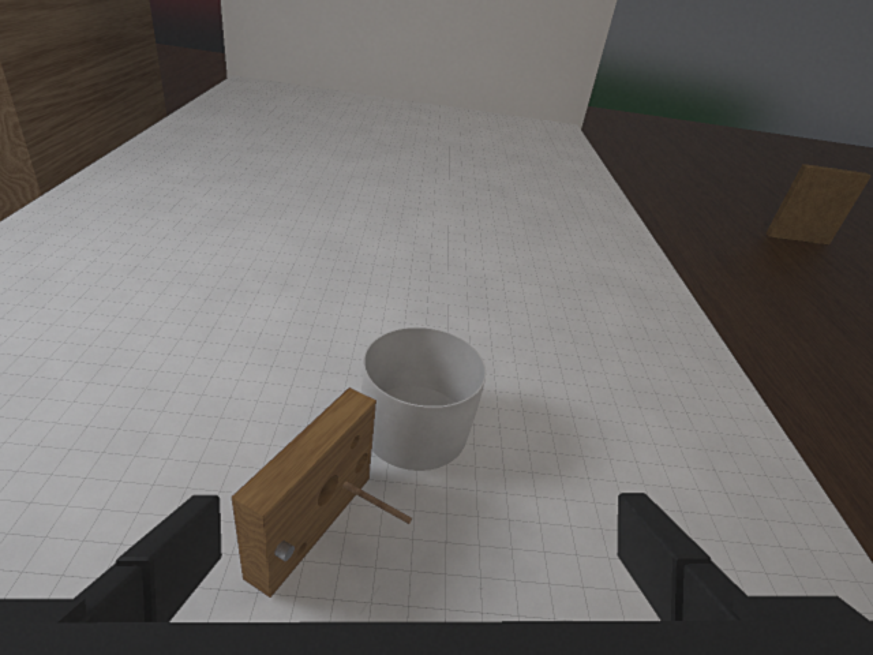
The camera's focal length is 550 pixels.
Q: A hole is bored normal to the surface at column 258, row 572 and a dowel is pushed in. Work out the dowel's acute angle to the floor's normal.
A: 90°
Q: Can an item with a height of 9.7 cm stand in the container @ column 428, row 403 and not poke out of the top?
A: No
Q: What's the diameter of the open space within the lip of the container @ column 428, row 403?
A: 8.4 cm
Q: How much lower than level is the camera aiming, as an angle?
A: 35°
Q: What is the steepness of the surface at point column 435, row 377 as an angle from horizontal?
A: 86°
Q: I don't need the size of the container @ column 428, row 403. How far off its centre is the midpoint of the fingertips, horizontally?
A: 21.6 cm
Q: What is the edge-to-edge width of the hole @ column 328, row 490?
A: 2.0 cm
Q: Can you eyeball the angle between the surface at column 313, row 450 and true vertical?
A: 89°
